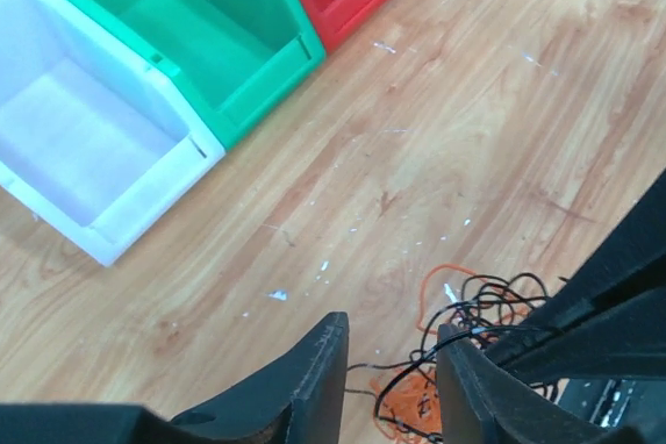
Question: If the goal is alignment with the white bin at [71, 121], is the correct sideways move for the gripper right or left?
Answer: left

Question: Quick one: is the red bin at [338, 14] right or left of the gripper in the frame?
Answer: left

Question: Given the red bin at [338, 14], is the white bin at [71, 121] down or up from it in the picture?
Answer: down

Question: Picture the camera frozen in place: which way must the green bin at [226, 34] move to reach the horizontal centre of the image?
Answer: right

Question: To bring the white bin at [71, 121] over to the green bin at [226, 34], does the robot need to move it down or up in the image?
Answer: up

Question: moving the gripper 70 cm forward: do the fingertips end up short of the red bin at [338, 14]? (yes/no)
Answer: No

